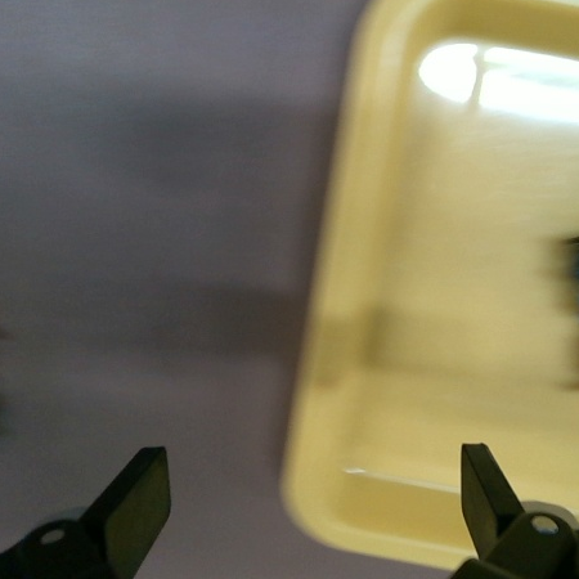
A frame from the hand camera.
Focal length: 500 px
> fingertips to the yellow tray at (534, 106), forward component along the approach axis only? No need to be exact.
about 5 centimetres
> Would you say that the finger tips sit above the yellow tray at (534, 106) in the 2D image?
no
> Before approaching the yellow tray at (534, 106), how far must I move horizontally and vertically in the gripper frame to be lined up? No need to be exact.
9 centimetres right and 12 centimetres up
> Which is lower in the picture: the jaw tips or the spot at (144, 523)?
the spot at (144, 523)
